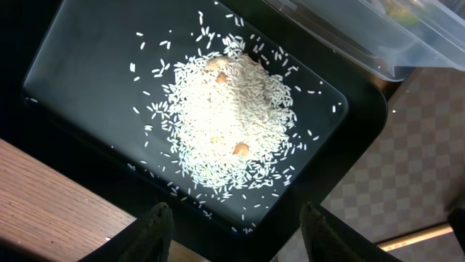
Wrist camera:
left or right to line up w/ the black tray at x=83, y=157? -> Pretty sure it's left.
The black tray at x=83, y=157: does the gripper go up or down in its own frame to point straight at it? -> Shift down.
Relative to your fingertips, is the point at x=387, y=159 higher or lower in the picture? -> The point at x=387, y=159 is higher in the picture.
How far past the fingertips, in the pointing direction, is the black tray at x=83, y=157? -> 102 mm in the pointing direction.
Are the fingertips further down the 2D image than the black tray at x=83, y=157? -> Yes.
